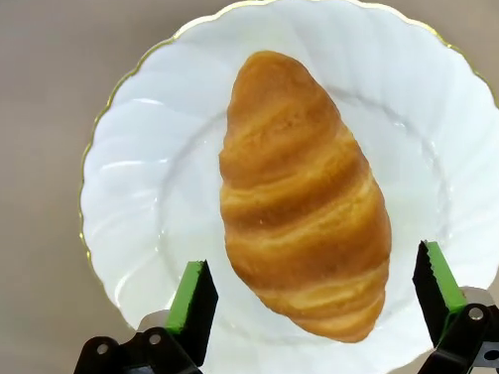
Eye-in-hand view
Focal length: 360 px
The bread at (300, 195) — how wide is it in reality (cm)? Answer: Just about 6.3 centimeters.
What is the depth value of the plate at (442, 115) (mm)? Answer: Its depth is about 148 millimeters.
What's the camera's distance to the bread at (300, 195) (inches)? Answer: It's about 4.9 inches away.
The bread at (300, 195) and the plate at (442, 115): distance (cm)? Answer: Around 7.6 centimeters.
